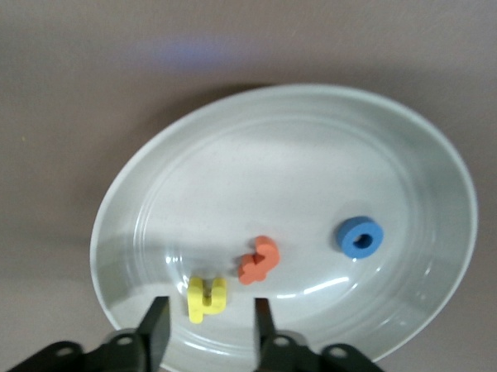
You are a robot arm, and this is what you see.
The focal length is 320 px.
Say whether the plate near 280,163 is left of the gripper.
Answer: No.
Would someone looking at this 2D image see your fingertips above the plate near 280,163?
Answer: No.
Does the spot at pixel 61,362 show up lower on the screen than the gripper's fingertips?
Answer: Yes.
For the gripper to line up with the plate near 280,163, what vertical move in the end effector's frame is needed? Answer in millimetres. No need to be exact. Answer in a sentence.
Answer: In the gripper frame, the vertical correction needed to align with the plate near 280,163 is 78 mm up.
